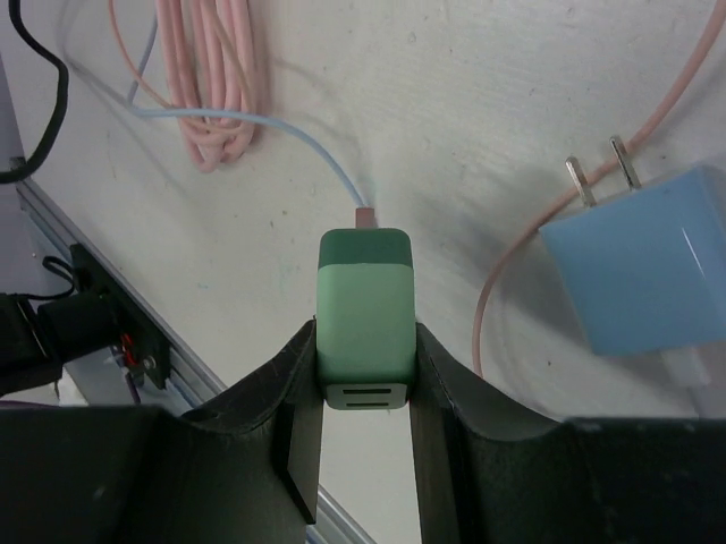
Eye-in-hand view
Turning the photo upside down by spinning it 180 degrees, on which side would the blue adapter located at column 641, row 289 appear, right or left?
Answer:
Left
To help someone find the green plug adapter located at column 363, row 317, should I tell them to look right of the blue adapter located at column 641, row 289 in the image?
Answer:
No
